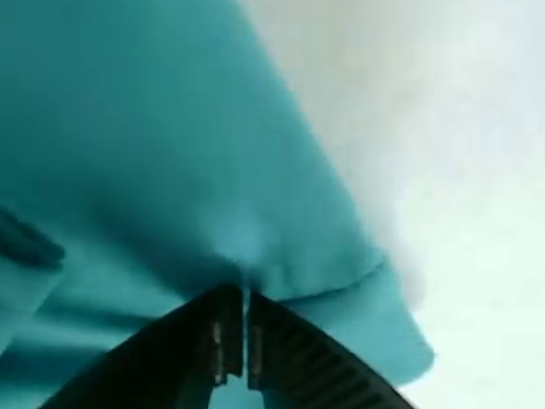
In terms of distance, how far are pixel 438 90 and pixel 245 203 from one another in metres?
0.04

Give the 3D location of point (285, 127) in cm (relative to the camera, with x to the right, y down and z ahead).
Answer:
(0.2, -1.5, 11.8)

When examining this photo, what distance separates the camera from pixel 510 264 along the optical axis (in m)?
0.13

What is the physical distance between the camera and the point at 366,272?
0.13 metres

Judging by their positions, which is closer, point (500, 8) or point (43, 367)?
point (500, 8)

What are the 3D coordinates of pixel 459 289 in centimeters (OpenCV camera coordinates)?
(4.0, 1.8, 13.2)

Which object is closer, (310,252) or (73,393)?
(73,393)

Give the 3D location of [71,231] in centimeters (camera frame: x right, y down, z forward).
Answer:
(-4.1, 0.6, 12.5)

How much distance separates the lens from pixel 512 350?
13.8cm

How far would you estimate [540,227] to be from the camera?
127mm

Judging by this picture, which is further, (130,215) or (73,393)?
(130,215)

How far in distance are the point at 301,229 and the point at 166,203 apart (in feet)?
0.09

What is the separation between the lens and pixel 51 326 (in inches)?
5.24

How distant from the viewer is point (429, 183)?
123 millimetres

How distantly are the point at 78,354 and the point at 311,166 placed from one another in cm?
6.7

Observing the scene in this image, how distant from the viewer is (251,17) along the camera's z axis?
111mm

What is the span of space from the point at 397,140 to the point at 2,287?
0.09m

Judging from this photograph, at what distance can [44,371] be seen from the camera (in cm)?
13.7

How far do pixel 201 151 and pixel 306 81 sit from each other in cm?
2.4

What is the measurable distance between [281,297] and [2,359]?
63mm

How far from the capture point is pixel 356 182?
0.402 ft
